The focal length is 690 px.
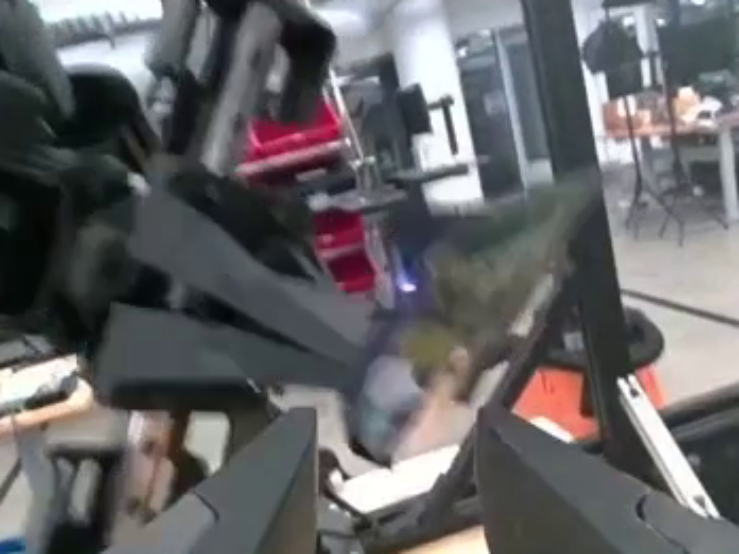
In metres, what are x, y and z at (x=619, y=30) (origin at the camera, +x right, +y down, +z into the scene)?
(1.673, -1.654, 4.819)

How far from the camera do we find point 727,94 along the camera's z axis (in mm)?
4905

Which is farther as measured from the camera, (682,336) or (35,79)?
(682,336)

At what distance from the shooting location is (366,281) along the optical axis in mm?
4250

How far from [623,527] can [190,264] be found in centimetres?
13.6

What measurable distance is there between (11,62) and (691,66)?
539.5cm

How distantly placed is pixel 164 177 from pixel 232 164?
0.030m

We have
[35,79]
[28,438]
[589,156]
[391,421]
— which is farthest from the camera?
[28,438]

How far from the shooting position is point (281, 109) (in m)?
0.232

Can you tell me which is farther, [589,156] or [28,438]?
[28,438]

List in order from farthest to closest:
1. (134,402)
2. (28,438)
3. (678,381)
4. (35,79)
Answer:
(678,381) → (28,438) → (35,79) → (134,402)

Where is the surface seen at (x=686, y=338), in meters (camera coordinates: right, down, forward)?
(1.416, 0.279, 3.126)

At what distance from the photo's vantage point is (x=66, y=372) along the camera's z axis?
200.4 centimetres

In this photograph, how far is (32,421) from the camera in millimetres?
1748

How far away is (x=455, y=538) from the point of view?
2.259 feet

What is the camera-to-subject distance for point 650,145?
490.0 centimetres

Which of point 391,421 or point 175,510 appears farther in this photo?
point 391,421

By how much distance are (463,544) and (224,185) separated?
580mm

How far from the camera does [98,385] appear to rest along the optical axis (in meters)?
0.182

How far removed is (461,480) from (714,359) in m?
2.523

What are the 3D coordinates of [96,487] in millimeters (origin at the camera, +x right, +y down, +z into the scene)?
(-87, 67, 210)

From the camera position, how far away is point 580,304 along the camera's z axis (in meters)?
0.697

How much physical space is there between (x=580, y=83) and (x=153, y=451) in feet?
1.884
